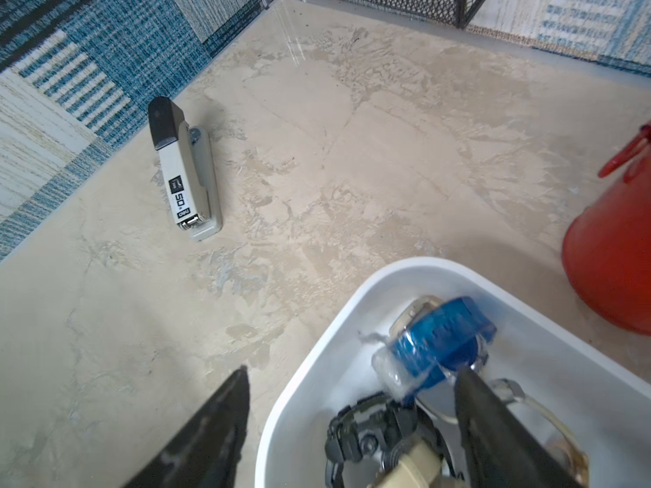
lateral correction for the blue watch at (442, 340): right
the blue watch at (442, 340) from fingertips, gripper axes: 4.3 cm right; 2.5 cm down; 4.4 cm forward
